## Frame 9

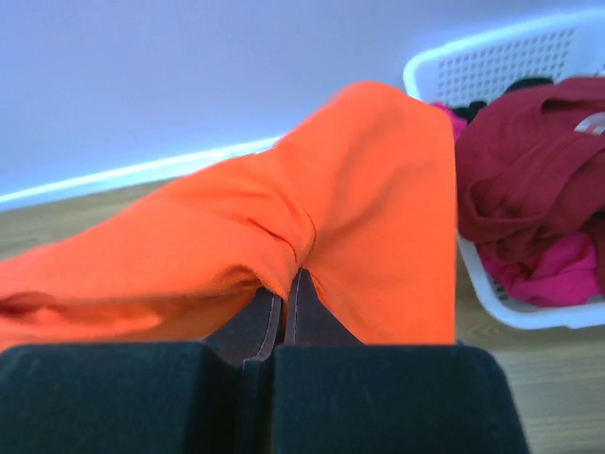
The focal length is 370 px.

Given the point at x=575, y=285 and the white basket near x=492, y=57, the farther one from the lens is the white basket near x=492, y=57.
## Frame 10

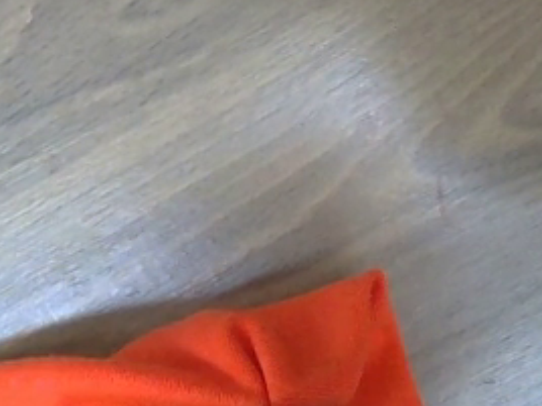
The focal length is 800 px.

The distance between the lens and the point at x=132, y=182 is 18.9 centimetres.
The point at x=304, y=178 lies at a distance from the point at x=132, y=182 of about 4.0 centimetres.
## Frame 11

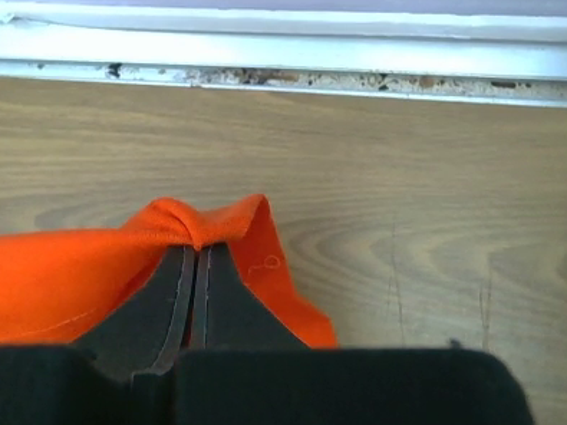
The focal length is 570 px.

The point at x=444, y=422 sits 3.3 centimetres from the camera.
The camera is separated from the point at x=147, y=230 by 16.0 centimetres.
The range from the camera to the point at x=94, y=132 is 23.3 centimetres.
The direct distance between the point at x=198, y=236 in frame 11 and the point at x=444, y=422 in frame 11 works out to 11.2 centimetres.
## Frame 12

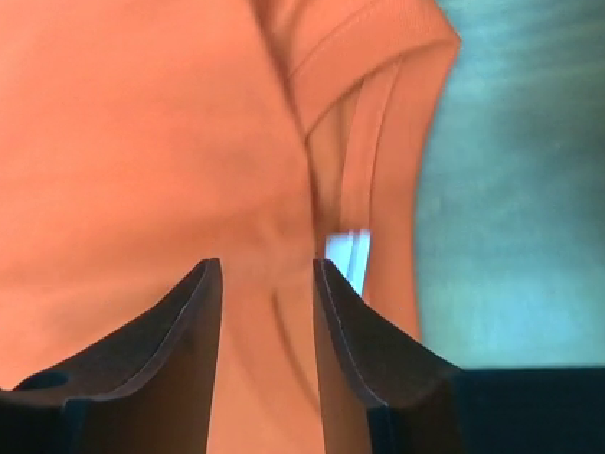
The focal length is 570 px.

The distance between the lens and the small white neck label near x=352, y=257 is 21.8 centimetres.
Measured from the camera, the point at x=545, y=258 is 21.4 centimetres away.
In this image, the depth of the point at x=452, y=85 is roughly 20.5 centimetres.
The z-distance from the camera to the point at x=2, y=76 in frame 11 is 23.9 centimetres.
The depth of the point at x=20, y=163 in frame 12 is 23.9 centimetres.
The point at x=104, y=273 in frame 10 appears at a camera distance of 19.0 centimetres.
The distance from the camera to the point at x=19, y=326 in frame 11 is 20.4 centimetres.
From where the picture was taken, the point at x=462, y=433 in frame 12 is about 3.4 centimetres away.
